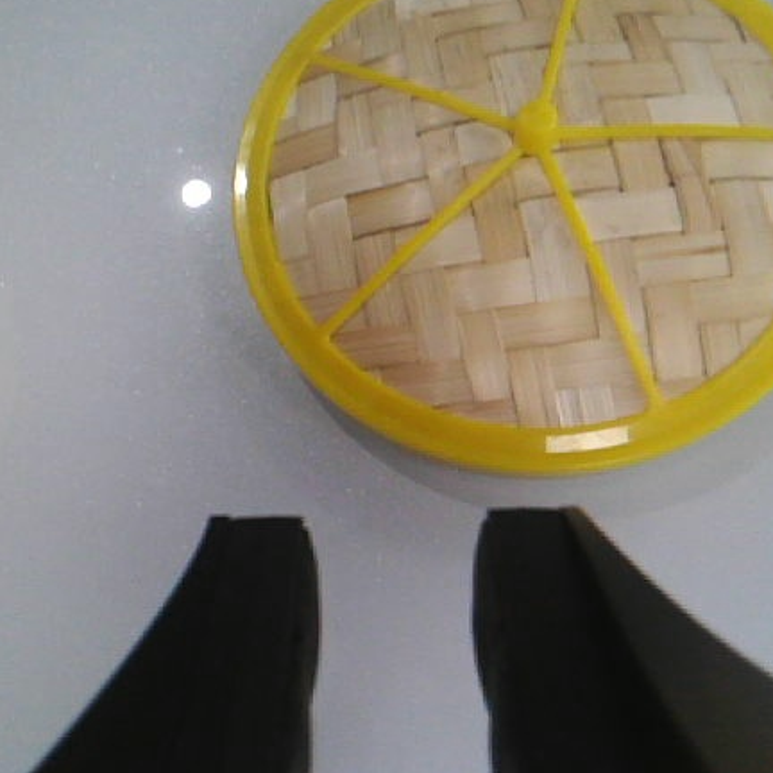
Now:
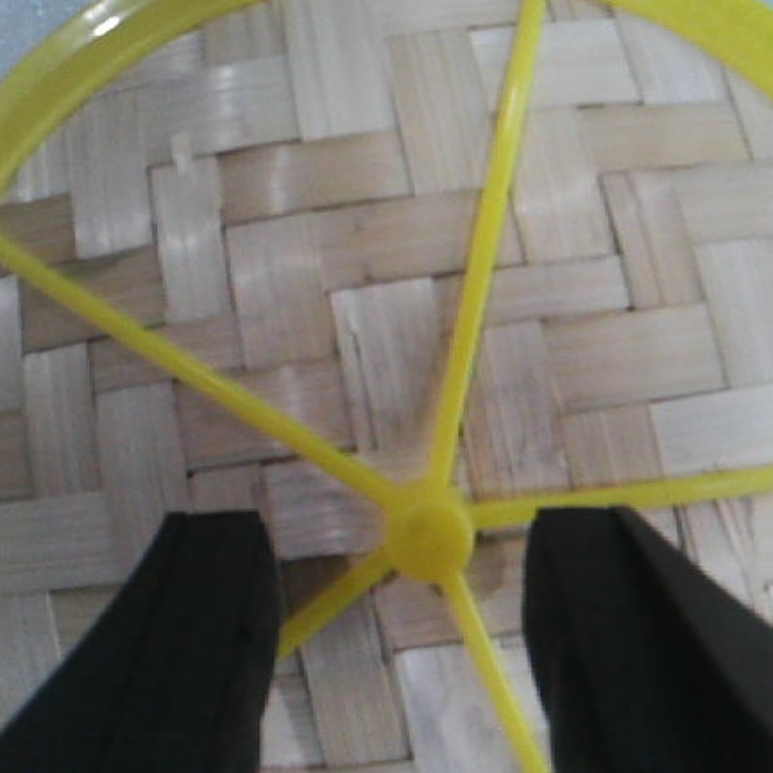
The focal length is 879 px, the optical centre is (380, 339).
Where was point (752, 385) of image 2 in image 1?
[697, 95]
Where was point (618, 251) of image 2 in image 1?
[626, 40]
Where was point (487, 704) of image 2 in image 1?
[567, 224]
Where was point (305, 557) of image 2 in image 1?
[476, 162]
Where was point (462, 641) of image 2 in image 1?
[554, 193]
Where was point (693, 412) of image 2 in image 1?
[667, 102]
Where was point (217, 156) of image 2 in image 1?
[432, 15]
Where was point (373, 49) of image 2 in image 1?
out of view
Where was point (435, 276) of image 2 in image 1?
[537, 47]
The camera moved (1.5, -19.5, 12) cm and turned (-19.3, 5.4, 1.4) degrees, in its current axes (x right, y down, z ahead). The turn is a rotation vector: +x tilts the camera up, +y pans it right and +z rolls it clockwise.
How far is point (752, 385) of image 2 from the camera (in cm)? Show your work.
Match in image 1: (697, 95)
Lens distortion: small
Corrected for the turn = (697, 95) rotated by (19.3, -5.4, -1.4) degrees = (640, -266)
Parallax in y = -266 − 385 = -651 px
Pixels from centre = -266 − 339 = -605 px
Depth = (focal length × move down − pixels from centre × move ahead) / parallax = (879 × (-19.5) − (-605) × 12) / (-651) = (-17140.5 − (-7260)) / (-651) = -9880.5 / (-651) = 15.2 cm
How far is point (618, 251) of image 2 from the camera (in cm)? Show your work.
Match in image 1: (626, 40)
Lens distortion: small
Corrected for the turn = (626, 40) rotated by (19.3, -5.4, -1.4) degrees = (565, -343)
Parallax in y = -343 − 251 = -594 px
Pixels from centre = -343 − 339 = -682 px
Depth = (focal length × move down − pixels from centre × move ahead) / parallax = (879 × (-19.5) − (-682) × 12) / (-594) = (-17140.5 − (-8184)) / (-594) = -8956.5 / (-594) = 15.1 cm
